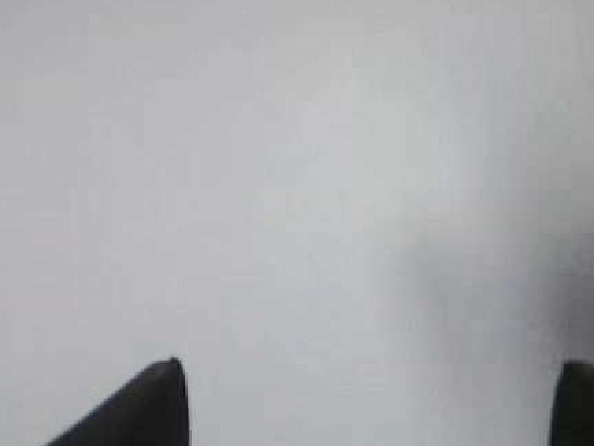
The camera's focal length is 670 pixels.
the spot at pixel x=66, y=7 observed depth: 367 millimeters
depth difference (the spot at pixel x=589, y=238 farther than the spot at pixel x=107, y=431): 230 millimeters
depth to the spot at pixel x=138, y=385: 108 millimeters
the spot at pixel x=511, y=212 range from camera: 330 millimeters
camera-to-spot at pixel x=160, y=4 distance: 358 millimeters
